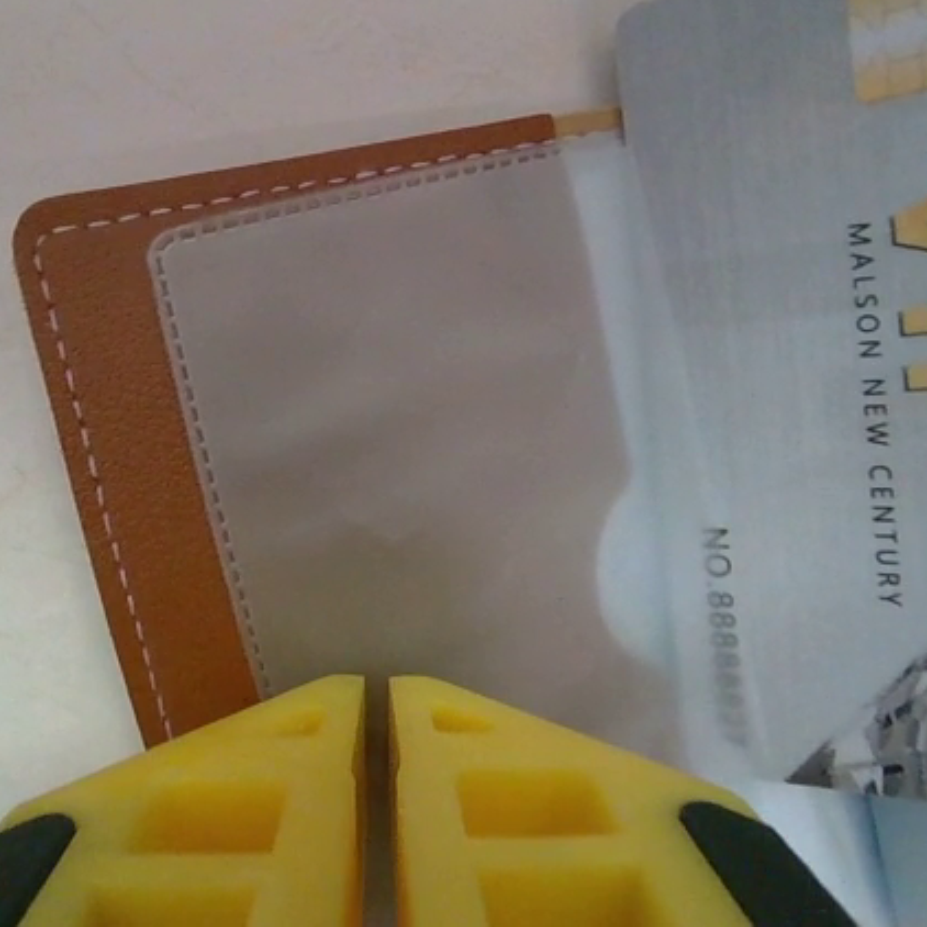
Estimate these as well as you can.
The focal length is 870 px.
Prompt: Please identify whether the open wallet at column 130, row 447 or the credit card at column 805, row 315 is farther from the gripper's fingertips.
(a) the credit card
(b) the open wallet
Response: (a) the credit card

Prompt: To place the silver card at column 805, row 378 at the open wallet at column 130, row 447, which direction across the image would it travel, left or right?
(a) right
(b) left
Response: (b) left

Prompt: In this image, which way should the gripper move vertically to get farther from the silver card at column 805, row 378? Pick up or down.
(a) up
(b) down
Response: (b) down

